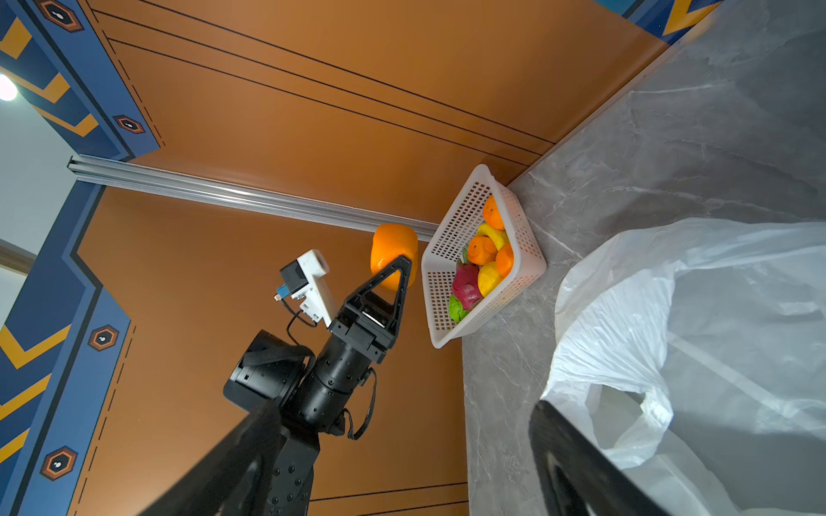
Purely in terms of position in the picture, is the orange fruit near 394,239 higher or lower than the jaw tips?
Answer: higher
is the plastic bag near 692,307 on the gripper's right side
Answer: yes
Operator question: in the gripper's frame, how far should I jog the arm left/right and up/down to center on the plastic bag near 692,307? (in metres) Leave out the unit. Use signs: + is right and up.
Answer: [0.333, -0.115]
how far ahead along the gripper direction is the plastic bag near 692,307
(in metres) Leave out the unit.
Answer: 0.202
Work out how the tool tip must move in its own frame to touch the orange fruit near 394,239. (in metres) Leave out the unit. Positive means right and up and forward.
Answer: [-0.007, -0.056, 0.251]
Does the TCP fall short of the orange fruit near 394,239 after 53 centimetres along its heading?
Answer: no
